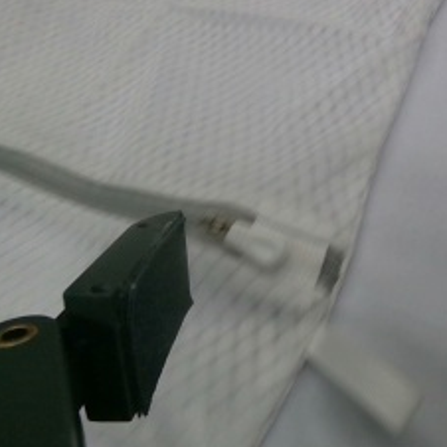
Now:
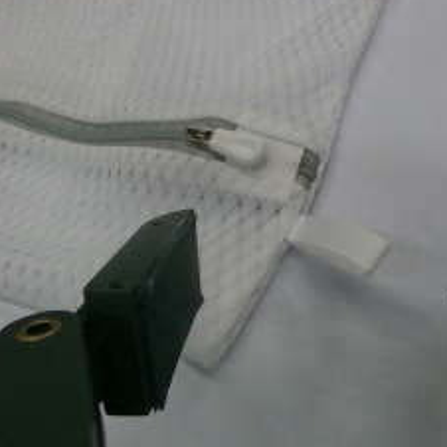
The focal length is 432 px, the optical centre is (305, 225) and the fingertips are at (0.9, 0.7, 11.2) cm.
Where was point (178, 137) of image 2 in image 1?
[193, 221]
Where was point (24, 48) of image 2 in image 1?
[30, 83]
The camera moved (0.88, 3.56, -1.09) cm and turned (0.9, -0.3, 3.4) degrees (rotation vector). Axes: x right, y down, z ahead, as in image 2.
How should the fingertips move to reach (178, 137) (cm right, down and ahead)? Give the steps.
Match in image 1: (193, 221)
Lens distortion: small
Without the rotation = (193, 221) rotated by (-0.9, 0.3, -3.4) degrees = (196, 234)
Disparity in y = 234 − 137 = 97 px
Pixels from centre = 234 − 225 = 9 px
Depth = (focal length × move down − pixels from centre × move ahead) ÷ disparity = (432 × 3.56 − 9 × (-1.09)) ÷ 97 = (1537.92 − (-9.81)) ÷ 97 = 1547.73 ÷ 97 = 16.0 cm
Right of the camera = (x − centre x) × depth ÷ focal length = (178 − 305) × 16.0 ÷ 432 = -4.7 cm
Down from the camera = (y − centre y) × depth ÷ focal length = (137 − 225) × 16.0 ÷ 432 = -3.3 cm
From the fingertips = (right, down, depth) − fingertips = (-4.7, -3.3, 16.0) − (0.9, 0.7, 11.2) = (-5.6, -4.0, 4.8) cm
Would closing now pinch that exact spot? no
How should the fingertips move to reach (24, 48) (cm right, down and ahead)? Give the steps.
Match in image 1: (30, 83)
Lens distortion: small
Without the rotation = (30, 83) rotated by (-0.9, 0.3, -3.4) degrees = (27, 107)
Disparity in y = 107 − 48 = 59 px
Pixels from centre = 107 − 225 = -118 px
Depth = (focal length × move down − pixels from centre × move ahead) ÷ disparity = (432 × 3.56 − (-118) × (-1.09)) ÷ 59 = (1537.92 − 128.62) ÷ 59 = 1409.3 ÷ 59 = 23.9 cm
Right of the camera ≈ -15.7 cm
Down from the camera ≈ -9.9 cm
From the fingertips = (right, down, depth) − fingertips = (-15.7, -9.9, 23.9) − (0.9, 0.7, 11.2) = (-16.6, -10.6, 12.7) cm
Would closing now pinch that exact spot? no
